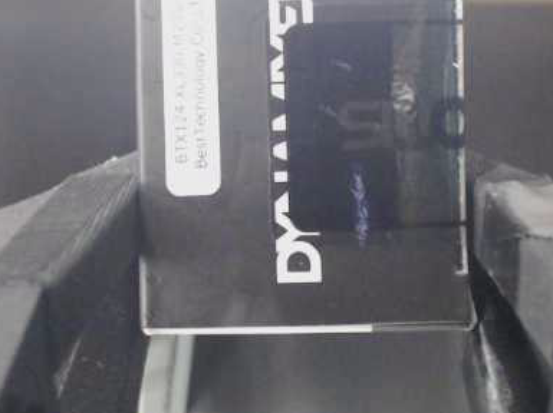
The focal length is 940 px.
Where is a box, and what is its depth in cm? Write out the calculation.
Pixel: (300, 56)
Opposite edges: (140, 135), (463, 125)
Apparent span = sqrt((463 - 140)**2 + (135 - 125)**2) = 323 px
Physical span ~ 4.6 cm
Distance from the camera = focal length * physical span / apparent span = 940 * 4.6 / 323 = 13.4 cm
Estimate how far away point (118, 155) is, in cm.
32.4
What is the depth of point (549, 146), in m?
0.30
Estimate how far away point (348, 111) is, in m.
0.13
